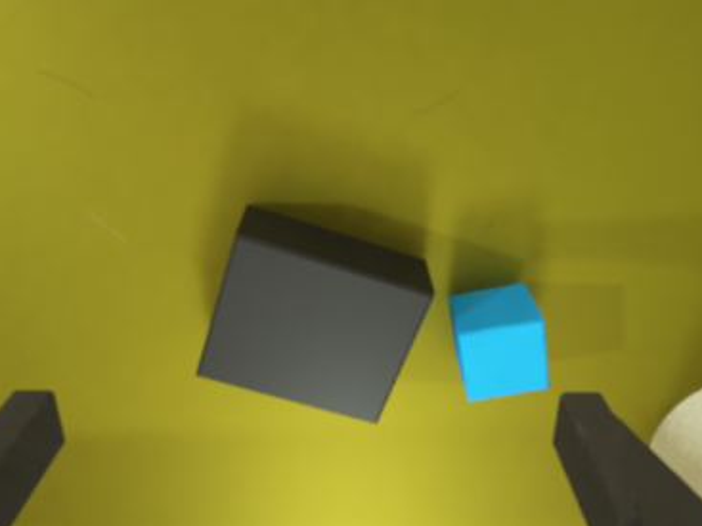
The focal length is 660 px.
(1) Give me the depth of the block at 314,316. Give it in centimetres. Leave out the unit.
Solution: 20.1
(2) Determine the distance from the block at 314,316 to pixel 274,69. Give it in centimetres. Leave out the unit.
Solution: 7.5
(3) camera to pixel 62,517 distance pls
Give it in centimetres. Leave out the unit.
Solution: 27.1
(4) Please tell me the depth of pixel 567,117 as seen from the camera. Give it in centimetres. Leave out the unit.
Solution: 20.4
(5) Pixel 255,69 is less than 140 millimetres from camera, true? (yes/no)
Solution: no
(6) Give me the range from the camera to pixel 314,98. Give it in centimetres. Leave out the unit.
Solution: 20.1
